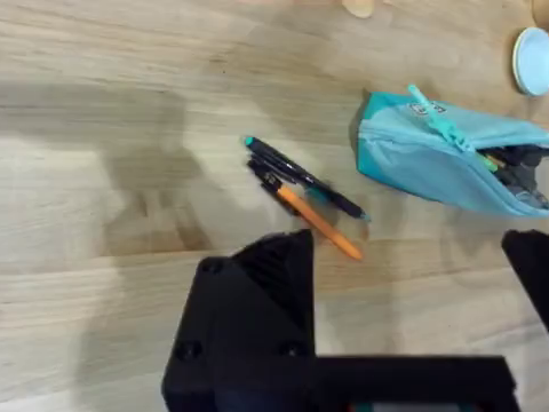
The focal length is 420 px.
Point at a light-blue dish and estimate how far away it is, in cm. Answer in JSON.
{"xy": [533, 55], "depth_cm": 51.1}
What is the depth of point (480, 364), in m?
0.09
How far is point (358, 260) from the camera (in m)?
0.41
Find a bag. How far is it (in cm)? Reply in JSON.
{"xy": [427, 142], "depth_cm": 33.1}
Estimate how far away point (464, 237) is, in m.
0.49
